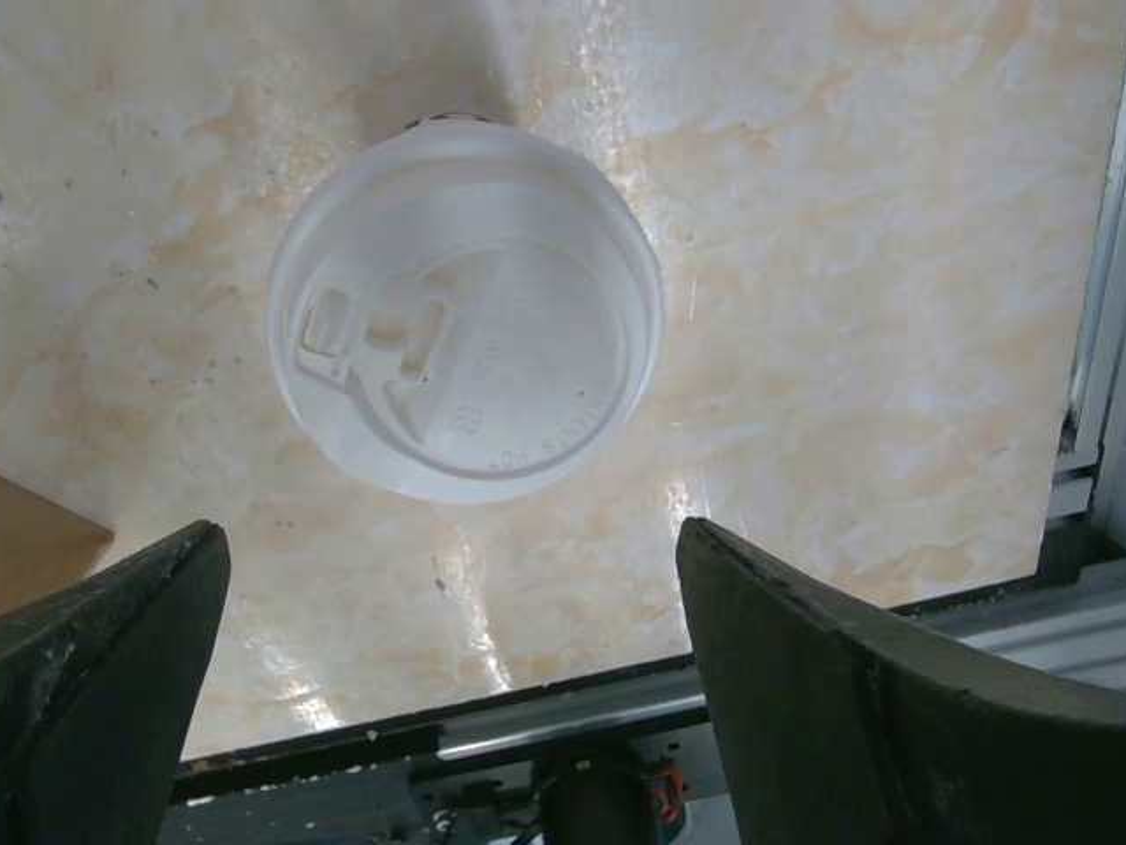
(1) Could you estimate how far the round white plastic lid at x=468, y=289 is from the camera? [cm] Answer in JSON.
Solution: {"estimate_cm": 15.6}
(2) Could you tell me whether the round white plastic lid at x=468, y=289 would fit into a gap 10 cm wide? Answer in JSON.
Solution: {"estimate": true}
